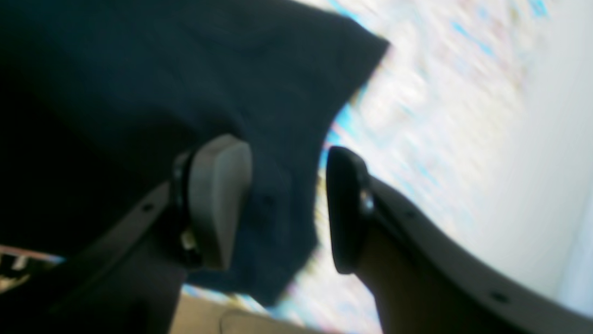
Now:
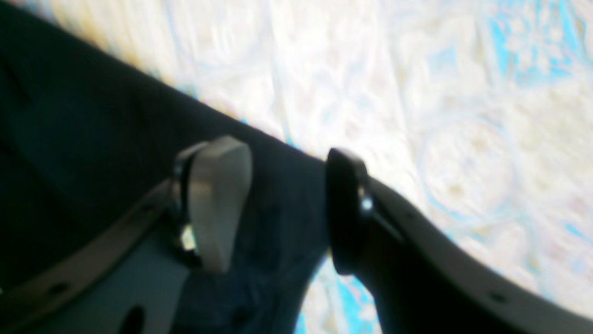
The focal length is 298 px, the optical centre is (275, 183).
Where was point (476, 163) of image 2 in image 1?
[384, 6]
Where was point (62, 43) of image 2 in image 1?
out of view
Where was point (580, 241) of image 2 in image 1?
[465, 88]
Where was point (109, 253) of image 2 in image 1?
on the gripper
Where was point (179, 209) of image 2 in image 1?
on the gripper
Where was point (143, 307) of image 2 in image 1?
on the gripper
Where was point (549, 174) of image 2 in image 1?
[445, 22]
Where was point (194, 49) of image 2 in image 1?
out of view
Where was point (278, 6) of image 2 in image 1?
out of view
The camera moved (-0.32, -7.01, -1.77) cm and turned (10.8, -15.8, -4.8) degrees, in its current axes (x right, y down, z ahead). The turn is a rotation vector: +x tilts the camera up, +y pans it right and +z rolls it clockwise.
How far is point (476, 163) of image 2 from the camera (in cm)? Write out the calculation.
Match in image 1: (384, 6)
Lens distortion: small
Corrected for the turn = (384, 6) rotated by (-10.8, 15.8, 4.8) degrees = (488, 68)
Disparity in y = 68 - 163 = -95 px
Pixels from centre = 68 - 183 = -115 px
Depth = (focal length * move down - pixels from centre * move ahead) / disparity = (298 * (-7.01) - (-115) * (-1.77)) / (-95) = (-2088.98 - 203.55) / (-95) = -2292.53 / (-95) = 24.1 cm
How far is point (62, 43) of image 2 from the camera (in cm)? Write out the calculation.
Match in image 1: out of view, so can't triangulate
Depth by eye: about 20.6 cm
